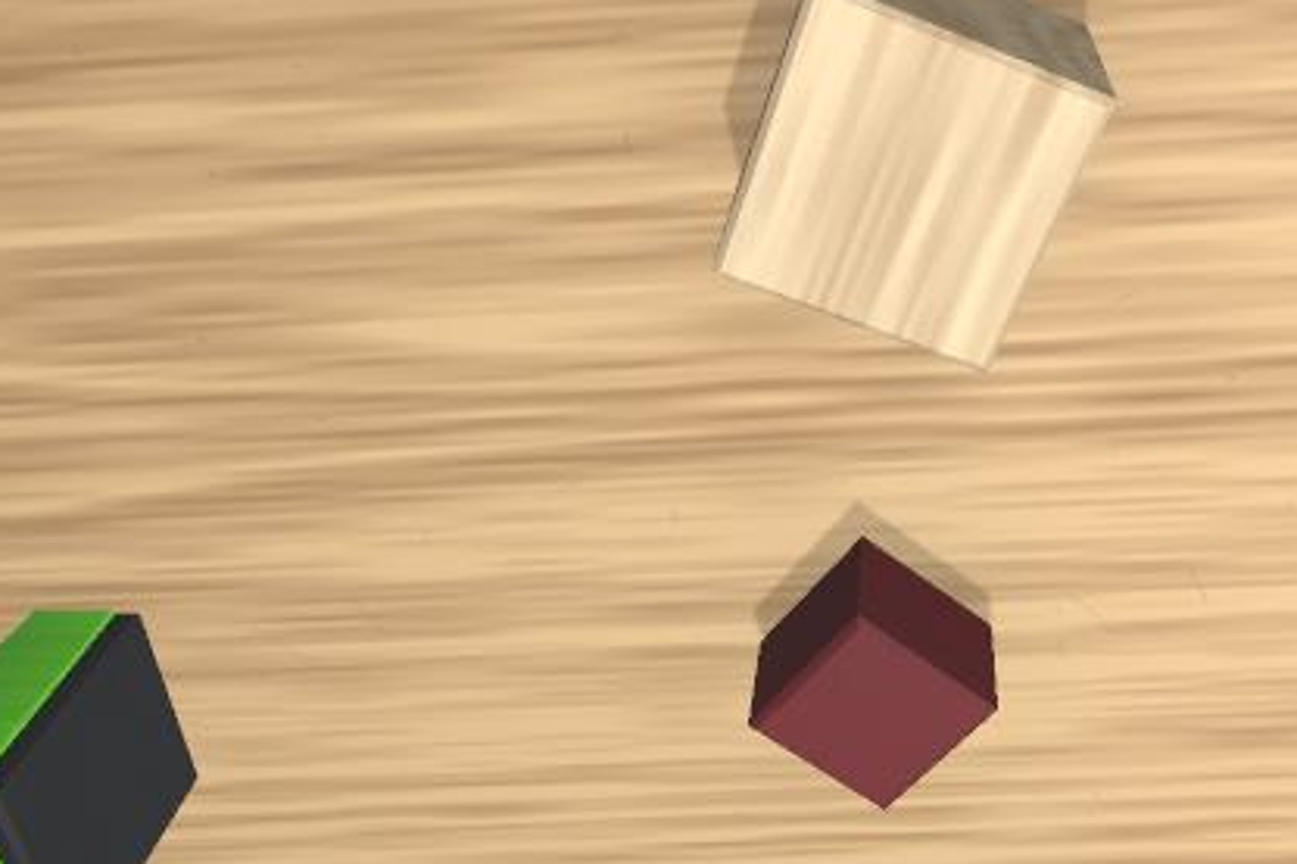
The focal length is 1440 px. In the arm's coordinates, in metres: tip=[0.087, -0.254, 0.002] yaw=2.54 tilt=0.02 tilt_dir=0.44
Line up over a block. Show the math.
Block: at (915, 151)
Where the gripper would land: (839, 245)
Error right in the image ≈ 0.010 m
Error up in the image ≈ 0.013 m
Image right, in the arm's axes = (cos(yaw), sin(yaw)) = (cos(2.54), sin(2.54)) = (-0.824, 0.566)
Image up, in the arm's axes = (-sin(yaw), cos(yaw)) = (-0.566, -0.824)
Move = error right × image right + error up × image up = 0.010 × (-0.824, 0.566) + 0.013 × (-0.566, -0.824) = (-0.016, -0.005) m
Goal = tip + move = (0.087, -0.254) + (-0.016, -0.005) = (0.071, -0.259) m
Distance to move = √((-0.016)² + (-0.005)²) = 0.017 m
Lined up to begin with (within 0.02 m)? 0.017 < 0.02, so yes
